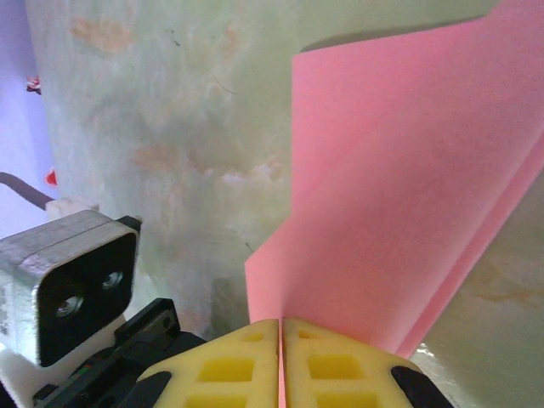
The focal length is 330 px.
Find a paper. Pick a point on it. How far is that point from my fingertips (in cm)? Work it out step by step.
Where the fingertips would meet: at (280, 334), depth ~ 9.3 cm
Paper: at (400, 195), depth ~ 8.7 cm
Forward = object depth - fingertip depth = 8.7 - 9.3 = -0.6 cm
Right of the fingertips ~ 3.1 cm
Down from the fingertips ~ -3.9 cm
Distance = sqrt(forward**2 + right**2 + down**2) = sqrt((-0.6)**2 + 3.1**2 + (-3.9)**2) = 5.0 cm
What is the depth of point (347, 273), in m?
0.104
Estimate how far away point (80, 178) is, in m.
0.402
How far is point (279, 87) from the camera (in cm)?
11.9
